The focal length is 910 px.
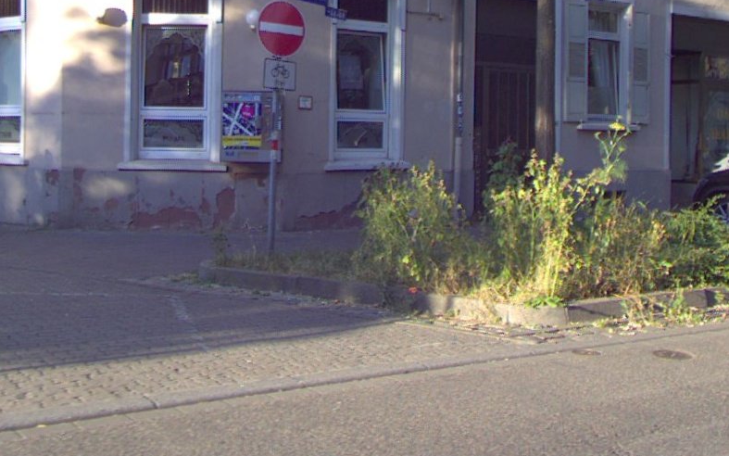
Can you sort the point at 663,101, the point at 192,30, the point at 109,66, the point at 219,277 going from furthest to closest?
the point at 663,101 → the point at 192,30 → the point at 109,66 → the point at 219,277

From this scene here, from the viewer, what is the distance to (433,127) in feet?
52.0

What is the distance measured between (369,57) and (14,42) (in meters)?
5.94

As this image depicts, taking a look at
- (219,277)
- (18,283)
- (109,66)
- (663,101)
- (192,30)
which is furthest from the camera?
(663,101)

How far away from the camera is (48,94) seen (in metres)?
13.6

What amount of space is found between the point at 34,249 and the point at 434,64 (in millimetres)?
7696

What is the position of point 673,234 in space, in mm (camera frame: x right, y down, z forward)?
(3281, 45, 10411)

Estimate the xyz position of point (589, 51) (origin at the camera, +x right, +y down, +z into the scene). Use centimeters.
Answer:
(446, -341, 1874)

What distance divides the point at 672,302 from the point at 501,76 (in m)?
9.06

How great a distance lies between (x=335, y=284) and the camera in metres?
8.82

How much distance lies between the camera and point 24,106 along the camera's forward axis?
45.7 feet

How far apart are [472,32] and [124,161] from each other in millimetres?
6724

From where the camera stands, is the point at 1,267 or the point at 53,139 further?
the point at 53,139

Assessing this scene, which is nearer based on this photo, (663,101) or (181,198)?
(181,198)

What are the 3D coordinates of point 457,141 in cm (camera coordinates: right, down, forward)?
(158, -147, 1616)

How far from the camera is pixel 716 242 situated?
1036 centimetres

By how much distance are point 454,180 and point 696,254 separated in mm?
7005

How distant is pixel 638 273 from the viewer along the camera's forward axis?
897 centimetres

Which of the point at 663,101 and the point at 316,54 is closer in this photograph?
the point at 316,54

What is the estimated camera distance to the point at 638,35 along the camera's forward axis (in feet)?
61.7

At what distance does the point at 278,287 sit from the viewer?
9076 mm

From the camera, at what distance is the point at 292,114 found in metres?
14.1

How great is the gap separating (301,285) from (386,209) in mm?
1115
